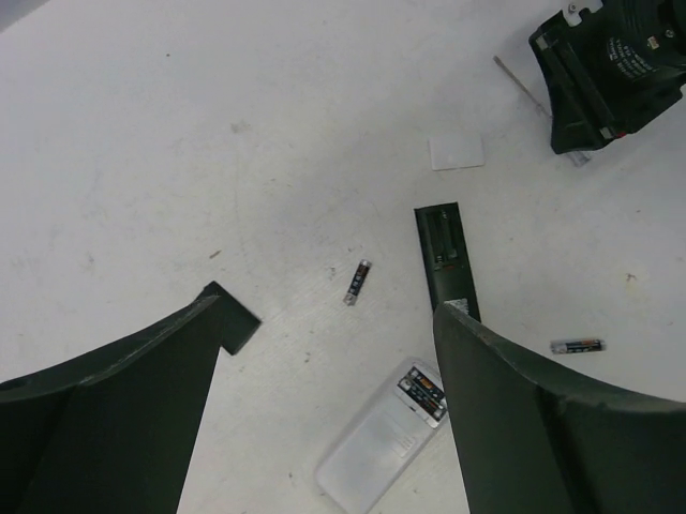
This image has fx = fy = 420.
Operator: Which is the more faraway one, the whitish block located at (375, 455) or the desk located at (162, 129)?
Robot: desk
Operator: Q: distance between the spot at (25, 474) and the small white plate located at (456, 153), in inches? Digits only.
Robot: 15.3
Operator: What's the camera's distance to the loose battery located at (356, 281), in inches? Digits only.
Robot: 14.8
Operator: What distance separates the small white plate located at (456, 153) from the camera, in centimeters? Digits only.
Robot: 39.4
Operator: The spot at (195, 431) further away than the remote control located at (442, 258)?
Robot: no
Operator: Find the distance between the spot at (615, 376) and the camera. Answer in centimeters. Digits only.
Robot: 35.4
